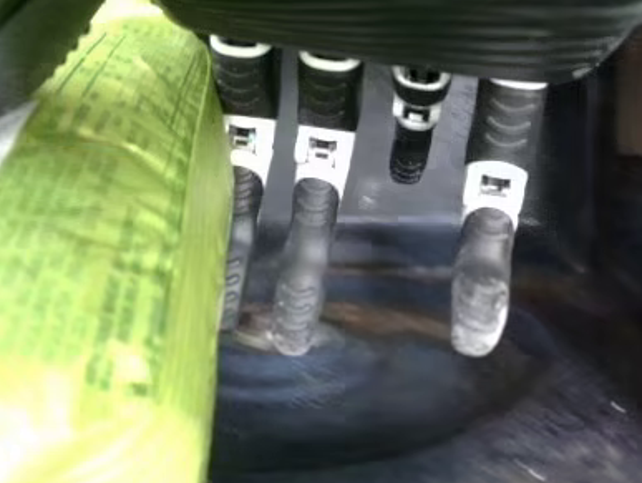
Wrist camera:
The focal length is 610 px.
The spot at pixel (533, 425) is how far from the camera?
6.4 inches.
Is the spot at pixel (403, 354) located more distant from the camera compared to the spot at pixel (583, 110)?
Nope.
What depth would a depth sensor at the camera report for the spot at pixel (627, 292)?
9.8 inches.
